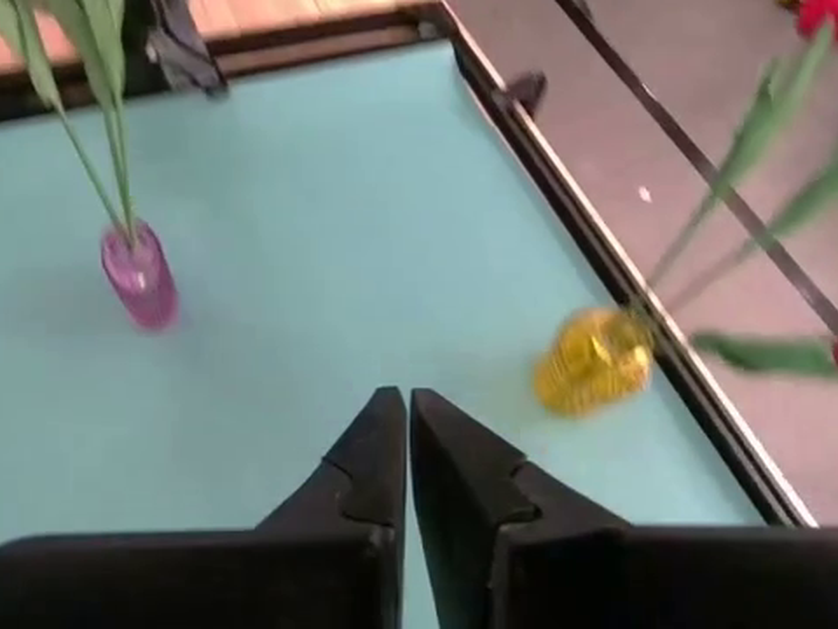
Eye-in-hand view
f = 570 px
**Question:** What's the minimum gripper opening that fits around the purple vase in centimeters? A rough figure will do. Leave out the unit.
**Answer:** 4

**Question:** which one closer to camera, the green leaf near <758, 355> or the purple vase?
**Answer:** green leaf

**Question:** Next, the distance between the purple vase near <137, 269> and the green leaf near <758, 355>. Give it in centimeters. A rough figure will do. Leave out the unit.
**Answer:** 39

